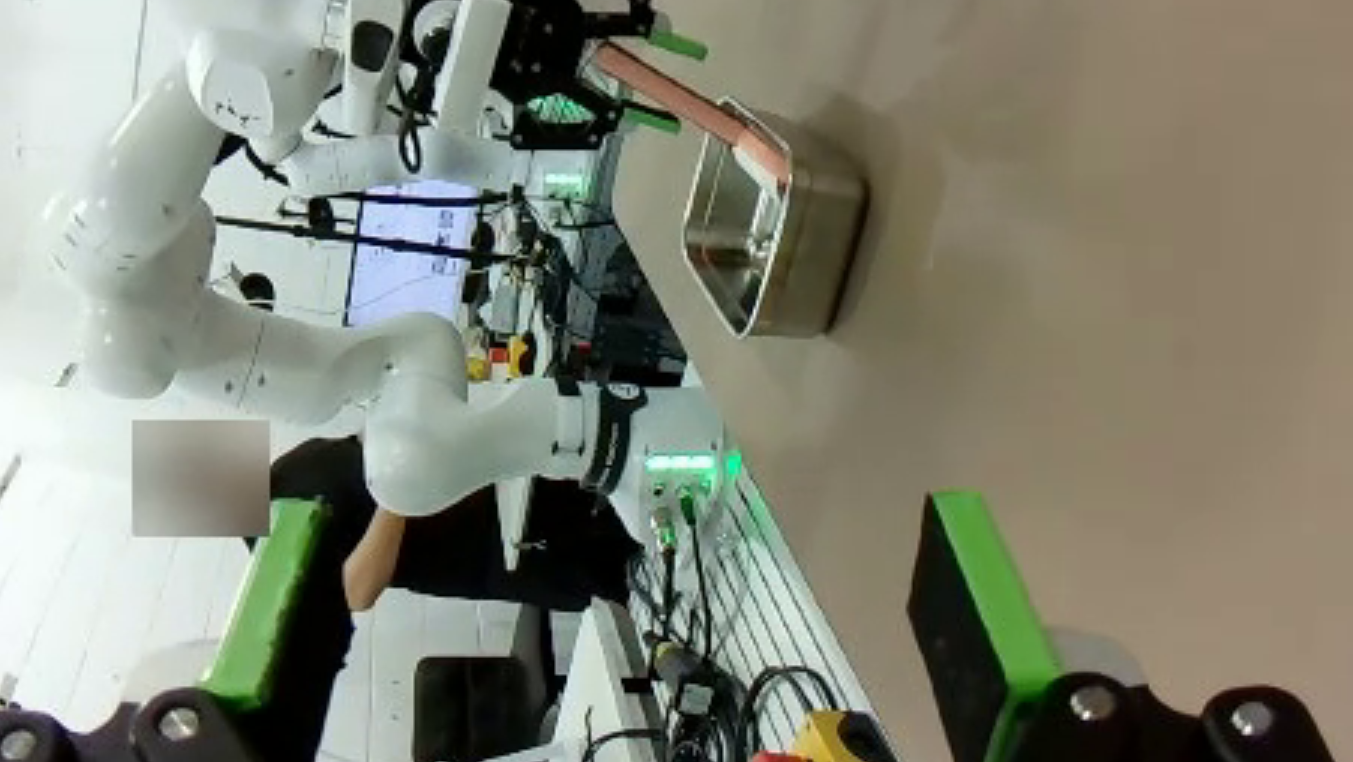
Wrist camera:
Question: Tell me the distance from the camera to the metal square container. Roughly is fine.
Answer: About 63 cm.

